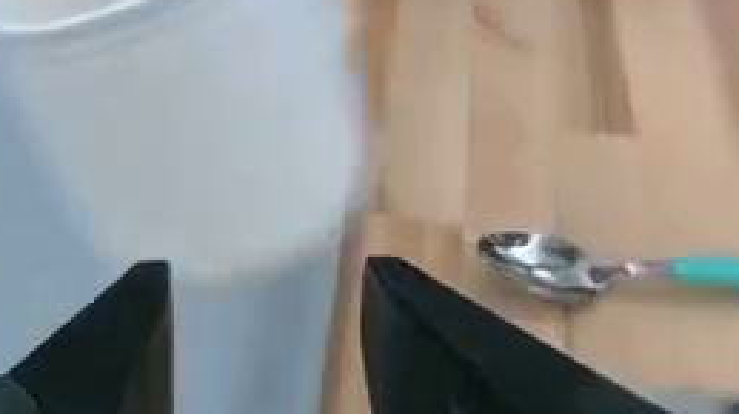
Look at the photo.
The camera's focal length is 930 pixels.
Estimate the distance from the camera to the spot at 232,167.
About 8.4 in.
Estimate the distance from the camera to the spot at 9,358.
About 15.2 in.
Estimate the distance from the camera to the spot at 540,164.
About 19.7 in.
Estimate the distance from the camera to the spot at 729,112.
About 21.2 in.
